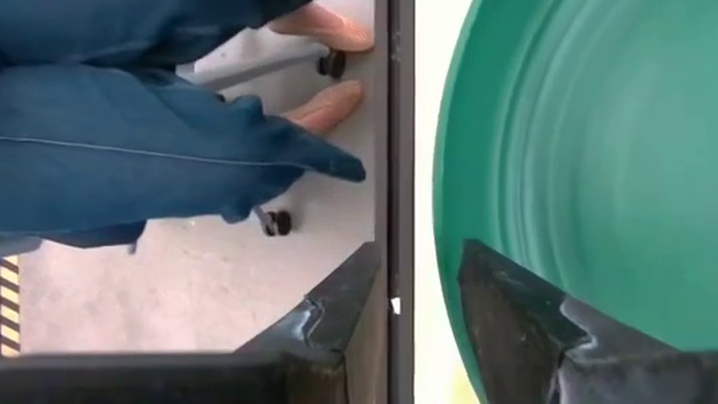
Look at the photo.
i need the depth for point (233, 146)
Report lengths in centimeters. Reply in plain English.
The depth of point (233, 146) is 53.4cm.
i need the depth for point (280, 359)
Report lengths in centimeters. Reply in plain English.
The depth of point (280, 359) is 3.6cm.
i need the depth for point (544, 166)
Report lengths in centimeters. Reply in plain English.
The depth of point (544, 166) is 13.4cm.
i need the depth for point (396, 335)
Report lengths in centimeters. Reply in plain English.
The depth of point (396, 335) is 20.9cm.
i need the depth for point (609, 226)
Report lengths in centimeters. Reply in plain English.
The depth of point (609, 226) is 13.3cm.
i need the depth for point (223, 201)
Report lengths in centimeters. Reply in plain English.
The depth of point (223, 201) is 54.7cm.
